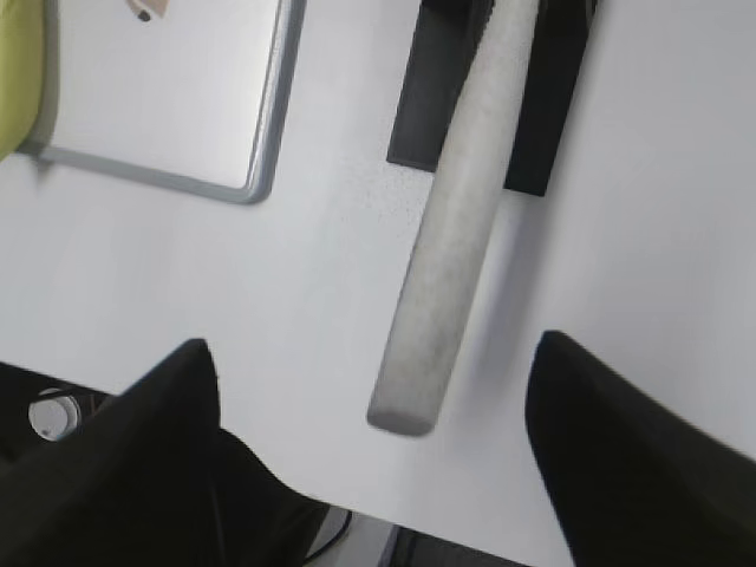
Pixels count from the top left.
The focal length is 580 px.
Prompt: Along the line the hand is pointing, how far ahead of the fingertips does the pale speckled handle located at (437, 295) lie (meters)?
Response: 0.027 m.

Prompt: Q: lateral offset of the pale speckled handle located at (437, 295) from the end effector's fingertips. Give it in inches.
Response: 0.6 in right.

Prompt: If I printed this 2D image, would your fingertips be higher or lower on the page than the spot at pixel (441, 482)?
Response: Higher.

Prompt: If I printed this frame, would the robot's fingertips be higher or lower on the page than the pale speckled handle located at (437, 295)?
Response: Lower.

